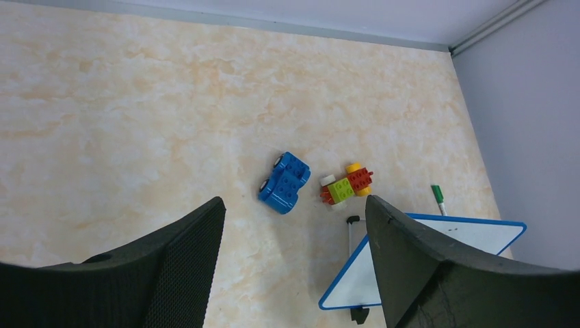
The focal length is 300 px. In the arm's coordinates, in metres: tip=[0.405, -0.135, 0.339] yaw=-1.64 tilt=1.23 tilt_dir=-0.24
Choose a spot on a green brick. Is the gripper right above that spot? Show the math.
Green brick: at (341, 190)
Going straight down, the gripper lands at: (200, 240)
Gap right in the image ≈ 0.212 m
Gap up in the image ≈ 0.085 m
Image right, in the arm's axes = (cos(yaw), sin(yaw)) = (cos(-1.64), sin(-1.64)) = (-0.069, -0.998)
Image up, in the arm's axes = (-sin(yaw), cos(yaw)) = (0.998, -0.069)
Move = gap right × image right + gap up × image up = 0.212 × (-0.069, -0.998) + 0.085 × (0.998, -0.069) = (0.070, -0.217) m
New position = tip + move = (0.405, -0.135) + (0.070, -0.217) = (0.475, -0.352) m
Distance to move = √(0.070² + (-0.217)²) = 0.228 m
Lined up (within 0.02 m)? 0.228 ≥ 0.02, so no
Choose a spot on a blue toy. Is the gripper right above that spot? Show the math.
Blue toy: at (291, 172)
Going straight down, the gripper lands at: (200, 240)
Gap right in the image ≈ 0.130 m
Gap up in the image ≈ 0.112 m
Image right, in the arm's axes = (cos(yaw), sin(yaw)) = (cos(-1.64), sin(-1.64)) = (-0.069, -0.998)
Image up, in the arm's axes = (-sin(yaw), cos(yaw)) = (0.998, -0.069)
Move = gap right × image right + gap up × image up = 0.130 × (-0.069, -0.998) + 0.112 × (0.998, -0.069) = (0.103, -0.137) m
New position = tip + move = (0.405, -0.135) + (0.103, -0.137) = (0.508, -0.272) m
Distance to move = √(0.103² + (-0.137)²) = 0.171 m
Lined up (within 0.02 m)? 0.171 ≥ 0.02, so no
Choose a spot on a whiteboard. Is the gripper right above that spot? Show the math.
Whiteboard: at (488, 235)
Going straight down, the gripper lands at: (200, 240)
Gap right in the image ≈ 0.399 m
Gap up in the image ≈ 0.011 m
Image right, in the arm's axes = (cos(yaw), sin(yaw)) = (cos(-1.64), sin(-1.64)) = (-0.069, -0.998)
Image up, in the arm's axes = (-sin(yaw), cos(yaw)) = (0.998, -0.069)
Move = gap right × image right + gap up × image up = 0.399 × (-0.069, -0.998) + 0.011 × (0.998, -0.069) = (-0.017, -0.399) m
New position = tip + move = (0.405, -0.135) + (-0.017, -0.399) = (0.388, -0.534) m
Distance to move = √((-0.017)² + (-0.399)²) = 0.399 m
Lined up (within 0.02 m)? 0.399 ≥ 0.02, so no
